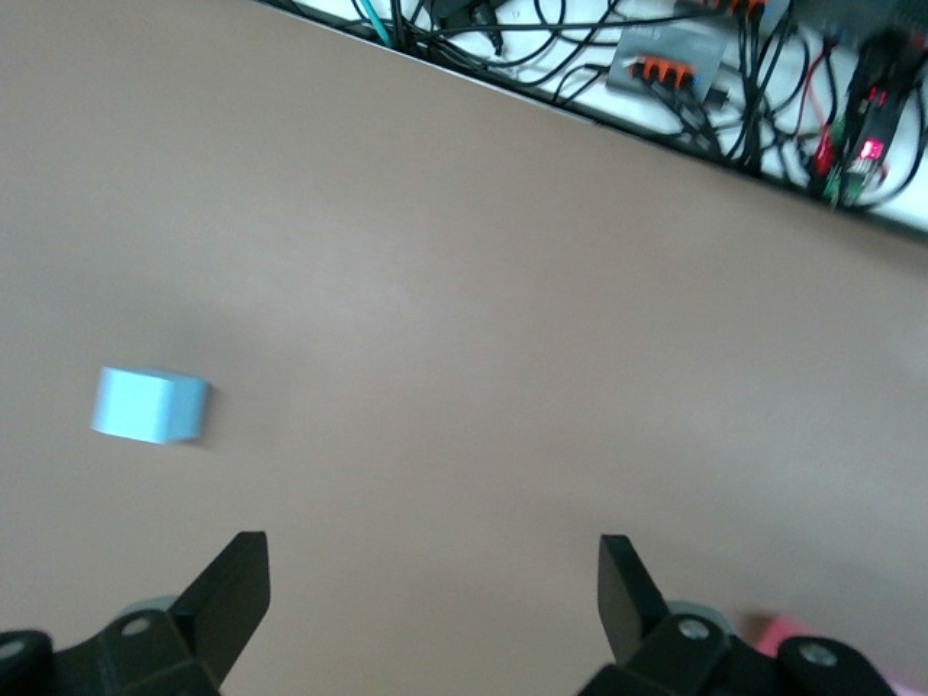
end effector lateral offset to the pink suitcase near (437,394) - not in frame
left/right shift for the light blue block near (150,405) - 11.1 in to the left
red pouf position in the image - not in view
